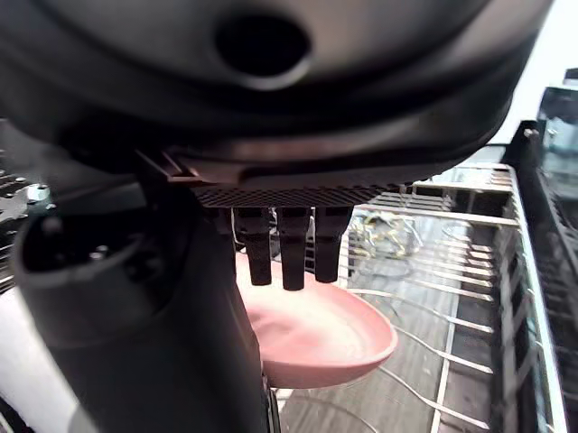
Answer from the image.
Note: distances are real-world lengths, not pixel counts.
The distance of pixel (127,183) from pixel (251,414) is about 7.2 cm.
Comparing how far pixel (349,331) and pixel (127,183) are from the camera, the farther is pixel (349,331).
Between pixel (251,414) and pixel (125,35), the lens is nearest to pixel (125,35).
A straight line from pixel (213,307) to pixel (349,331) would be 20.6 cm long.
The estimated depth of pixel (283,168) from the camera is 6.1 cm.
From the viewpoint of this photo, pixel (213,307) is 6.3 cm away.
